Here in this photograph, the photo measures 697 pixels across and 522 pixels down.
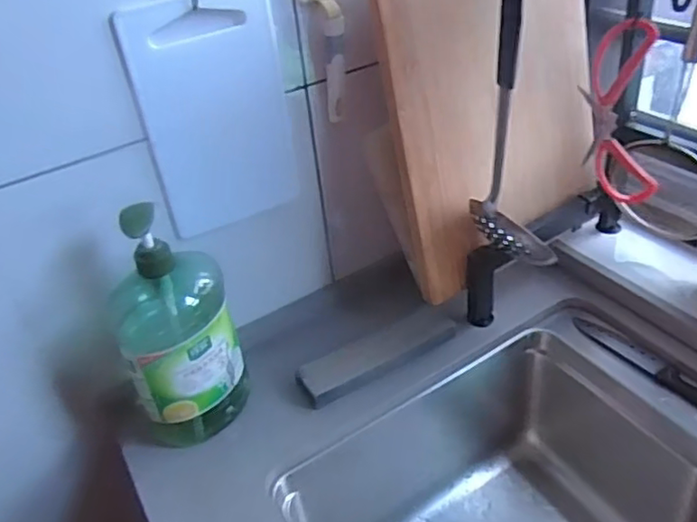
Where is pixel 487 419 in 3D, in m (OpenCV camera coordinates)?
(0.186, 0.212, 0.874)

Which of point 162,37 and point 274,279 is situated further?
point 274,279

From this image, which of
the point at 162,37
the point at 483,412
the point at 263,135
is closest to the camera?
the point at 162,37

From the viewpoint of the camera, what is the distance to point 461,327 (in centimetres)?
79.8

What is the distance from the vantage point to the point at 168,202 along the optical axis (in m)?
0.661

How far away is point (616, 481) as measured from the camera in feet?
2.736

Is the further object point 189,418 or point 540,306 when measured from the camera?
point 540,306

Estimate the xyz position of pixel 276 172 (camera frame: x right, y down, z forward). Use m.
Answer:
(-0.085, -0.105, 0.730)

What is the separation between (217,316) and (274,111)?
229 mm

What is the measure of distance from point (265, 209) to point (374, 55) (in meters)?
0.220

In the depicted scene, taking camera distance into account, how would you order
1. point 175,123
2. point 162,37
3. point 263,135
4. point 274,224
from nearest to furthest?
1. point 162,37
2. point 175,123
3. point 263,135
4. point 274,224

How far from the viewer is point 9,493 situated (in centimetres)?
86.8

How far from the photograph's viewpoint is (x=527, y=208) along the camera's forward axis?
806 mm

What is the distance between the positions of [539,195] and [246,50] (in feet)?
1.367

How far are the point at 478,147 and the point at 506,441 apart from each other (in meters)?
0.415

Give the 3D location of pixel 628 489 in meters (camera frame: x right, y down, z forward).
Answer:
(0.351, 0.285, 0.825)

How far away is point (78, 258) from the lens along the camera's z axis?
25.43 inches

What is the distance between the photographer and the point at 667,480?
0.808 metres

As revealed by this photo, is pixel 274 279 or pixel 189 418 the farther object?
pixel 274 279

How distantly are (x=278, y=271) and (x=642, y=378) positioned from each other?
439mm

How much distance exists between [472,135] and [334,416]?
14.14 inches

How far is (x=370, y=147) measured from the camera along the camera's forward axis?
0.733m

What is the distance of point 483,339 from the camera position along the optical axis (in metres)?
0.803
